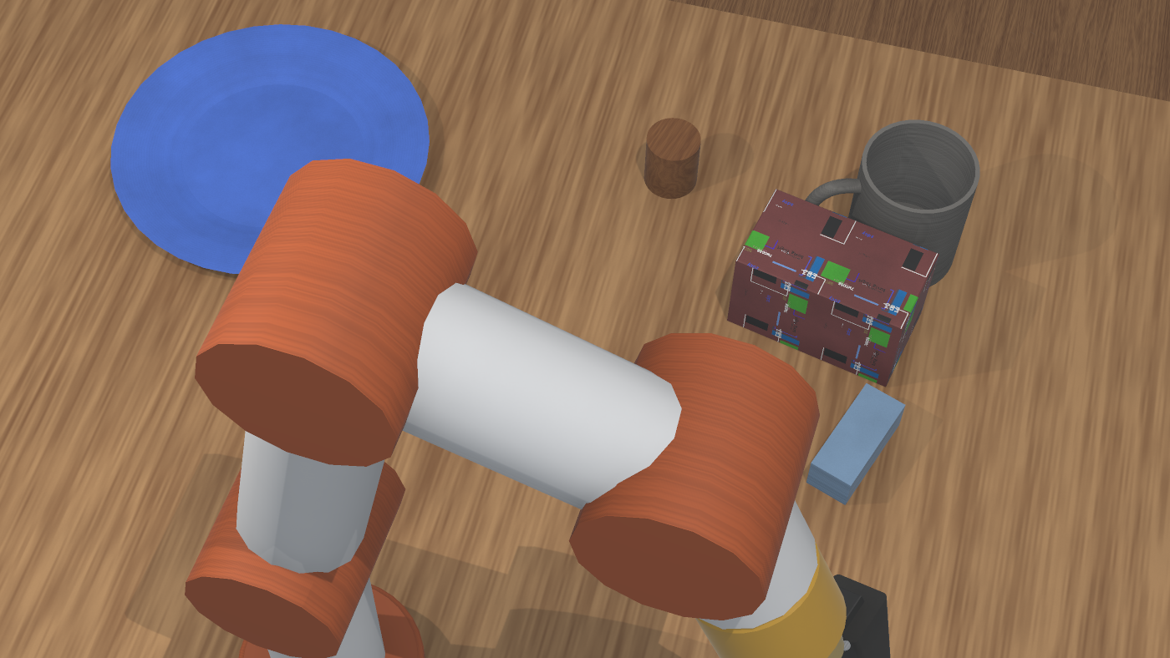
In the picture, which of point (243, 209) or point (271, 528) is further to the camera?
point (243, 209)

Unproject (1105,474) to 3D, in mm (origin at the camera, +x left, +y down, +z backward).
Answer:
(-340, 95, -1193)

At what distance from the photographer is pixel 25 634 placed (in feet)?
3.689

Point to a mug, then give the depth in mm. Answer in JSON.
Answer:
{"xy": [914, 181], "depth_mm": 1282}

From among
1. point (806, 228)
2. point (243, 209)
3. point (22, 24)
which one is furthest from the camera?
point (22, 24)

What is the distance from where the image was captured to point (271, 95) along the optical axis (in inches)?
53.14

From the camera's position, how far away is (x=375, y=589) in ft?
3.631

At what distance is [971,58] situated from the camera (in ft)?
8.337

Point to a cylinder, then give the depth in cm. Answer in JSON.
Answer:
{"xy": [672, 158], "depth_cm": 127.2}

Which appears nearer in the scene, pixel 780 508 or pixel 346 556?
pixel 780 508

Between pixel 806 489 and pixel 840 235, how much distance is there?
0.552 ft

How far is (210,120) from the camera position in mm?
1337

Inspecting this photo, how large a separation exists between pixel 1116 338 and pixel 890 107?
244 mm

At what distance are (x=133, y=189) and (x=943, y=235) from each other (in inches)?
22.18

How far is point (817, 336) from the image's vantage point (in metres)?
1.216

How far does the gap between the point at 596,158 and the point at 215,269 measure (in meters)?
0.285

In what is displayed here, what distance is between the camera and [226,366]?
0.698 metres

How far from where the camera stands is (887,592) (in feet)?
3.761

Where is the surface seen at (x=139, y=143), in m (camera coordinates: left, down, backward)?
(0.320, -0.134, -1.314)
